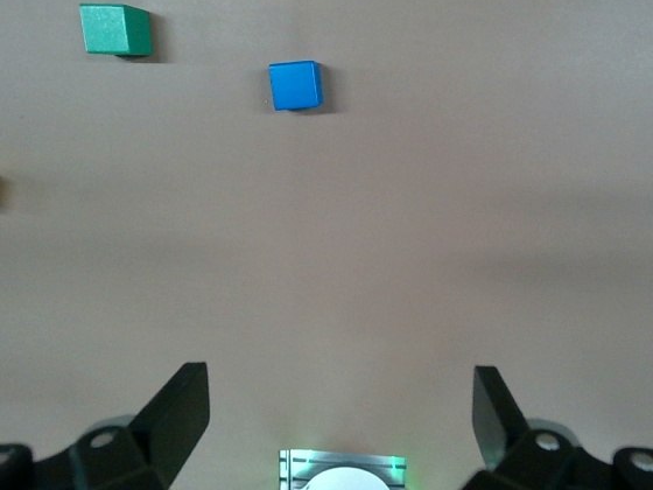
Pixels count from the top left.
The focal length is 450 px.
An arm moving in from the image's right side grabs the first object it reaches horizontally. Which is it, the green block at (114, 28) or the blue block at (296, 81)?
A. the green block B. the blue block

B

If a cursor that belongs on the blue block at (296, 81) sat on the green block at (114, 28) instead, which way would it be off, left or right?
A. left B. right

A

